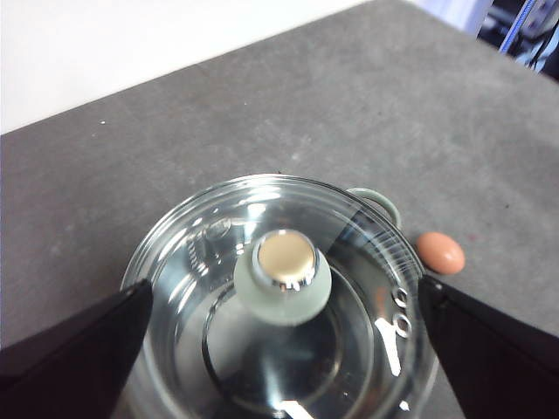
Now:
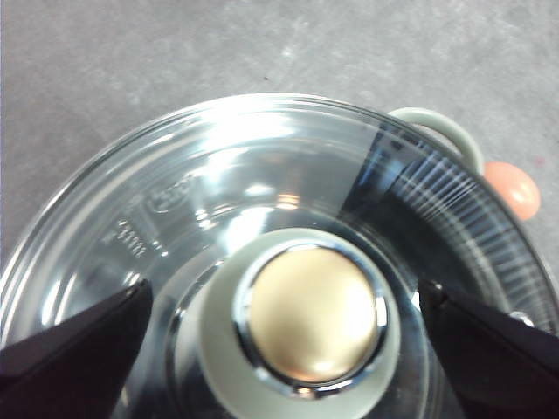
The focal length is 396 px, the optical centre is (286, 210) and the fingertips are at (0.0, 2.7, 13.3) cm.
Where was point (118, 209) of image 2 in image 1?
[189, 235]
